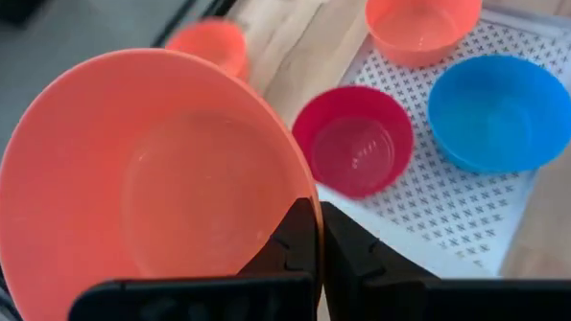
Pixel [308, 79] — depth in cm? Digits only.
39.2
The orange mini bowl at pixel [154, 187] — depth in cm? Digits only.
15.1
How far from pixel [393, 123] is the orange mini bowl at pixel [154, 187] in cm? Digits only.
24.7
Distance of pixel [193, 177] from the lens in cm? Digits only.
14.8
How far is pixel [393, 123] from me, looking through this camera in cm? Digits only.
31.7
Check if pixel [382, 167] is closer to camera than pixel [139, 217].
No.
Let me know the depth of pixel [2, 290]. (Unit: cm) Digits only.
36.4
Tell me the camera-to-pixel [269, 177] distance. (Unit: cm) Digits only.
13.6
